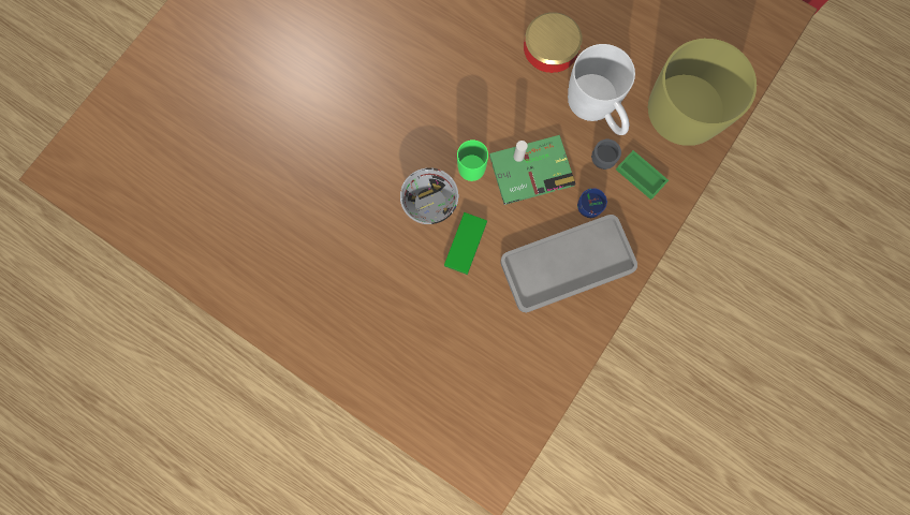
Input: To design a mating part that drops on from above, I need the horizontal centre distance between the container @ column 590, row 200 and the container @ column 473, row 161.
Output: approximately 18 centimetres
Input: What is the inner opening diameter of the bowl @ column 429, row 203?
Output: approximately 8 centimetres
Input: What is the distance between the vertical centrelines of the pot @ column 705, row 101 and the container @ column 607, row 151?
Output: approximately 15 centimetres
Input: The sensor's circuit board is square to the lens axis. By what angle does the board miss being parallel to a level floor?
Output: approximately 11 degrees
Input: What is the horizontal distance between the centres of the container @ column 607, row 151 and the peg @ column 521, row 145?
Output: approximately 13 centimetres
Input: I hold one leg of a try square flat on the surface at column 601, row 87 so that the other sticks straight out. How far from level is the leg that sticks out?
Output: approximately 90 degrees
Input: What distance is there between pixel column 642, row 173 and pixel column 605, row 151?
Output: approximately 6 centimetres
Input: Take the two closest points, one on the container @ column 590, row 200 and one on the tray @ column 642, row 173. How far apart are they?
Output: approximately 5 centimetres
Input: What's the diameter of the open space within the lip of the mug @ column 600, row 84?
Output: approximately 8 centimetres
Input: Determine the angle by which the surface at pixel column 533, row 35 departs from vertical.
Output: approximately 88 degrees
